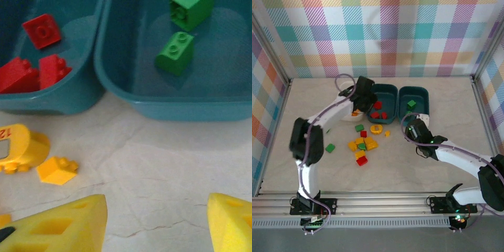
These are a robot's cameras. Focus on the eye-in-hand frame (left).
end effector to the small orange brick located at (57, 169) axial: 7.4 centimetres
lateral gap to the small orange brick located at (57, 169): left 8.4 centimetres
